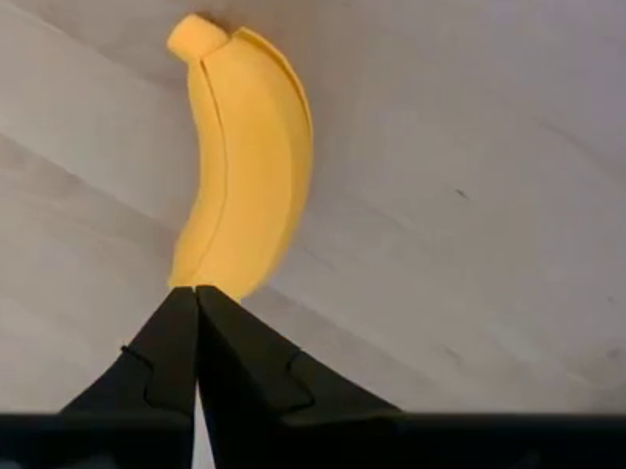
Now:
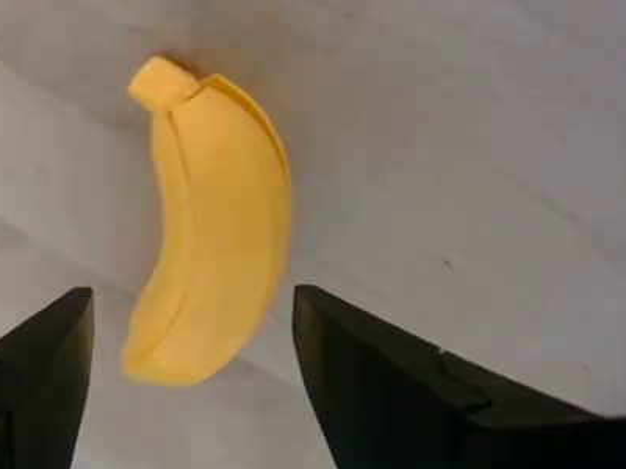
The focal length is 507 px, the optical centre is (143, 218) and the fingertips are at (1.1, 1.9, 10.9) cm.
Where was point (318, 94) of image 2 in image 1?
[337, 42]
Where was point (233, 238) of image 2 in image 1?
[260, 168]
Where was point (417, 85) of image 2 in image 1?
[425, 28]
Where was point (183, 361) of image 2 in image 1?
[221, 277]
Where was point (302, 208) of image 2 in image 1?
[325, 147]
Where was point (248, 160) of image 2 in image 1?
[271, 99]
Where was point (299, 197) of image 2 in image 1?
[323, 137]
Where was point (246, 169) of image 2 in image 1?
[269, 107]
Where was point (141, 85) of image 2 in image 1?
[177, 38]
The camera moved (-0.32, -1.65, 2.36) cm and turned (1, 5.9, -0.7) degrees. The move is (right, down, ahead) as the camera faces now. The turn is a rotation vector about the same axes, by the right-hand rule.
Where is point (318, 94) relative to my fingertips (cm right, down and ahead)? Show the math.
Same point in image 1: (337, 42)
Lens distortion: small
With the camera's turn undone = (337, 42) rotated by (-1, -5.9, 0.7) degrees = (280, 59)
Parallax in x = 280 − 318 = -38 px
Pixels from centre = 280 − 143 = 137 px
Depth = (focal length × move right − pixels from centre × move ahead) ÷ parallax = (507 × (-0.32) − 137 × 2.36) ÷ (-38) = (-162.24 − 323.32) ÷ (-38) = -485.56 ÷ (-38) = 12.8 cm
Right of the camera = (x − centre x) × depth ÷ focal length = (318 − 143) × 12.8 ÷ 507 = 4.4 cm
Down from the camera = (y − centre y) × depth ÷ focal length = (94 − 218) × 12.8 ÷ 507 = -3.1 cm
Offset = (right, down, depth) − fingertips = (4.4, -3.1, 12.8) − (1.1, 1.9, 10.9) = (3.3, -5.0, 1.9) cm
Between the fingers? no
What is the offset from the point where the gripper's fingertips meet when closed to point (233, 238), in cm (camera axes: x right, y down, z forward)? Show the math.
Same point in image 1: (260, 168)
Lens distortion: small
With the camera's turn undone = (260, 168) rotated by (-1, -5.9, 0.7) degrees = (206, 179)
Parallax in y = 179 − 238 = -59 px
Pixels from centre = 179 − 218 = -39 px
Depth = (focal length × move down − pixels from centre × move ahead) ÷ parallax = (507 × (-1.65) − (-39) × 2.36) ÷ (-59) = (-836.55 − (-92.04)) ÷ (-59) = -744.51 ÷ (-59) = 12.6 cm
Right of the camera = (x − centre x) × depth ÷ focal length = (233 − 143) × 12.6 ÷ 507 = 2.2 cm
Down from the camera = (y − centre y) × depth ÷ focal length = (238 − 218) × 12.6 ÷ 507 = 0.5 cm
Offset = (right, down, depth) − fingertips = (2.2, 0.5, 12.6) − (1.1, 1.9, 10.9) = (1.1, -1.4, 1.7) cm
Between the fingers? no
